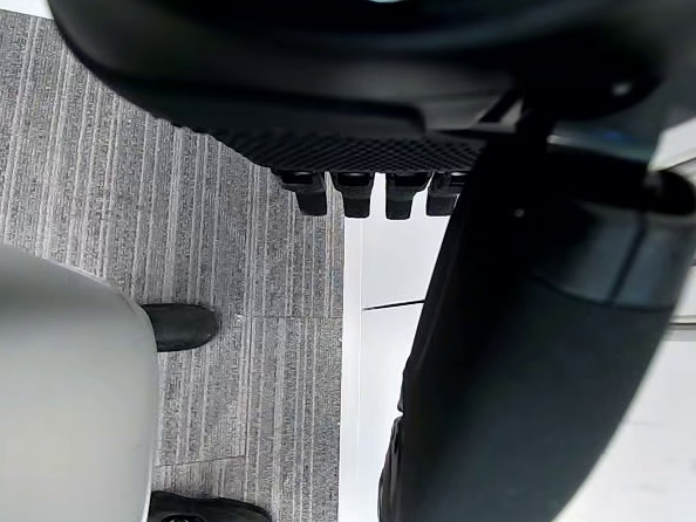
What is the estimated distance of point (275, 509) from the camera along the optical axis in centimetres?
55.1

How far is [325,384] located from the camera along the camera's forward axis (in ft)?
1.987

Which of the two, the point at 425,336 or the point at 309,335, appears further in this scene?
the point at 309,335

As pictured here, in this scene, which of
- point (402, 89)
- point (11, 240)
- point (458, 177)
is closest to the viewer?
point (402, 89)

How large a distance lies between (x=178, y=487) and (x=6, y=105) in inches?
24.25

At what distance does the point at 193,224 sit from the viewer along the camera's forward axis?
588 millimetres

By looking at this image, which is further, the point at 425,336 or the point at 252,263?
the point at 252,263

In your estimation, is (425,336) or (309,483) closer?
(425,336)

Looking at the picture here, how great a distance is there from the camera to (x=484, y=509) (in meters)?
0.061

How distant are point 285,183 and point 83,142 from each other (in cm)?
60.2

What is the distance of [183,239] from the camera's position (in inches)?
22.84

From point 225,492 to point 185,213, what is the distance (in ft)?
1.443

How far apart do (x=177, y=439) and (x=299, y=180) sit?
0.555 meters

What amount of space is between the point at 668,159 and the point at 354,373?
0.473 metres

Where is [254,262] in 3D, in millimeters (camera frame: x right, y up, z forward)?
(-157, -3, 605)

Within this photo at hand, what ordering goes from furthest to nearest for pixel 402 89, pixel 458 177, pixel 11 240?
pixel 11 240
pixel 458 177
pixel 402 89

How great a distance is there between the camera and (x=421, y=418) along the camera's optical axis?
0.061 m

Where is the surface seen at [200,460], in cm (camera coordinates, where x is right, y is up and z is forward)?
(-22.2, -30.2, 53.5)

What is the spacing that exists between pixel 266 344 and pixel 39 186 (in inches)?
15.78

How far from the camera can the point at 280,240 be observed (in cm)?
62.4

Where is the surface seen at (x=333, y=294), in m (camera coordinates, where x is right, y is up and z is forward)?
(-0.026, -0.060, 0.636)

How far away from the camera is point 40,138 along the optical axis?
552 mm

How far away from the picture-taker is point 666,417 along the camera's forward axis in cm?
14.7
